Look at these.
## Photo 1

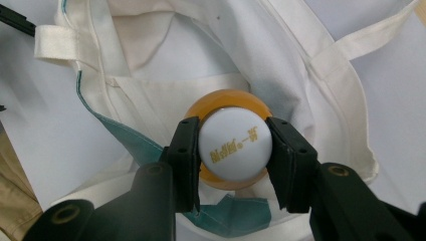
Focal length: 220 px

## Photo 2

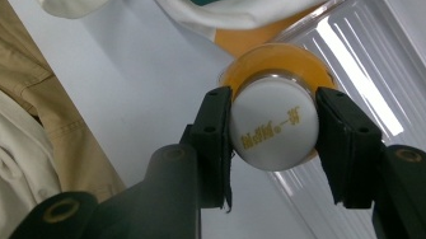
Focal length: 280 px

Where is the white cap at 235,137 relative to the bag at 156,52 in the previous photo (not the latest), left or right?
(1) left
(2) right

2

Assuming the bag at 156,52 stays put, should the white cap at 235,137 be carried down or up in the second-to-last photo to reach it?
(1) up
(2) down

1

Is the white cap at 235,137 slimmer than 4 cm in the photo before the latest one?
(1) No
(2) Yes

2

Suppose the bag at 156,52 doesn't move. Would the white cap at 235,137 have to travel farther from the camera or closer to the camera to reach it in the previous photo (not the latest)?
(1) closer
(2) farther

2

